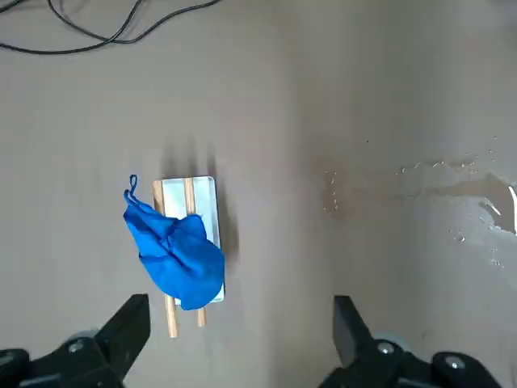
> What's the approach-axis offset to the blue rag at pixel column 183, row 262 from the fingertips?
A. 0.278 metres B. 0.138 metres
A
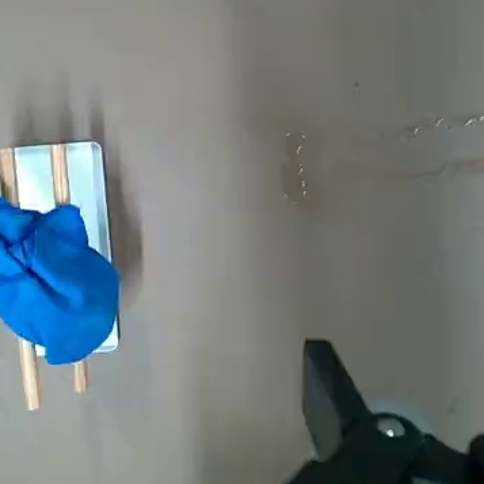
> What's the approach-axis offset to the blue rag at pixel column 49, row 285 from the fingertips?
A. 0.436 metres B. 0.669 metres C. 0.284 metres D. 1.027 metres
C
